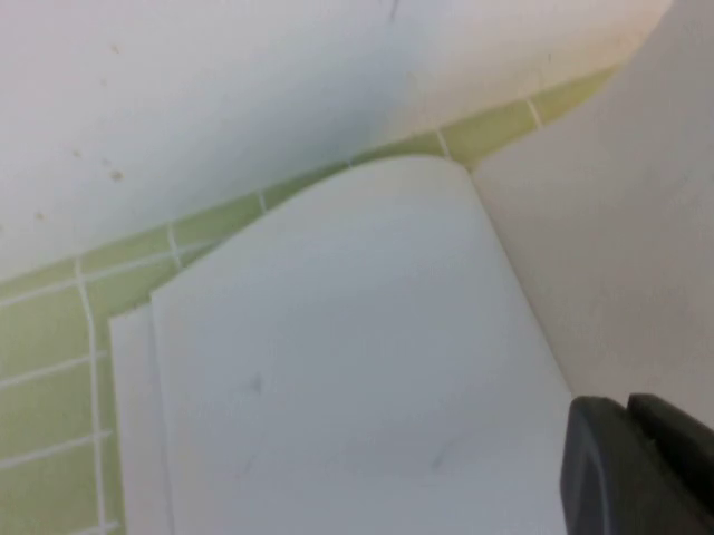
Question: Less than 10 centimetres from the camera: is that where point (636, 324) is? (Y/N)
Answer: N.

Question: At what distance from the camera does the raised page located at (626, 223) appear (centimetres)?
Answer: Estimated at 32 centimetres.

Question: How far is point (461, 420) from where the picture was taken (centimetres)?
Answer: Roughly 29 centimetres from the viewpoint.

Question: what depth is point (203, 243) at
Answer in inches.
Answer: Roughly 15 inches from the viewpoint.

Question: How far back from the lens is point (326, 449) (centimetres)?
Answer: 29 centimetres.

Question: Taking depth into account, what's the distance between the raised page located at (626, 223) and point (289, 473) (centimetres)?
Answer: About 19 centimetres, straight-line.

